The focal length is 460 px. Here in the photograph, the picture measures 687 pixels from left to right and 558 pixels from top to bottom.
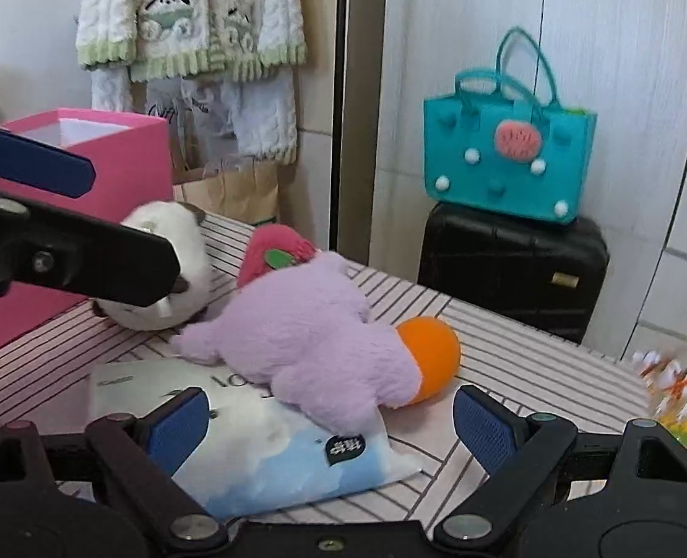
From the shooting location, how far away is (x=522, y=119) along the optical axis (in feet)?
2.24

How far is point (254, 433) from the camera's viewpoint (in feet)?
0.58

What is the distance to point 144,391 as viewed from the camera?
190 millimetres

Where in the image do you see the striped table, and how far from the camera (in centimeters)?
(521,357), 25.9 centimeters

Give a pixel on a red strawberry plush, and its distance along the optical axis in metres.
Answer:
(273, 248), 0.254 metres

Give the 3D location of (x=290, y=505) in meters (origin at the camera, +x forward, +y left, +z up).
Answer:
(0.162, 0.020, -0.087)

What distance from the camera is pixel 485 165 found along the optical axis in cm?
75.1

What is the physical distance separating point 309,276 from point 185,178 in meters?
1.06

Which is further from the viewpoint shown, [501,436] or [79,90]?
[79,90]

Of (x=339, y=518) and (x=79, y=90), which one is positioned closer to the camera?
(x=339, y=518)

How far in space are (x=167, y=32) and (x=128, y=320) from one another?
2.726ft

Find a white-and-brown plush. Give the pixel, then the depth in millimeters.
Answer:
[194,258], 243 millimeters

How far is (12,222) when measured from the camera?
6.9 centimetres

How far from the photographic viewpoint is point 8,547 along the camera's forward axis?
0.04 metres

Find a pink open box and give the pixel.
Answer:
(106,159)

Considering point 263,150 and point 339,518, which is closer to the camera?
point 339,518

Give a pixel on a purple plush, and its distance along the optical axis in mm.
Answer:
(311, 344), 189 mm

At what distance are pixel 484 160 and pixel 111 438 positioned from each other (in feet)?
2.50

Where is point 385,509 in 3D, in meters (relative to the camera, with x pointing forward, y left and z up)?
(0.168, -0.017, -0.092)

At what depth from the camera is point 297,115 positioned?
4.001ft

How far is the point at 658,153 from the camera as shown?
0.72 meters

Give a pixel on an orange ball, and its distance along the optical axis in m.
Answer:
(431, 351), 0.213 m

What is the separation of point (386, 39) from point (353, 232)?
1.910 ft
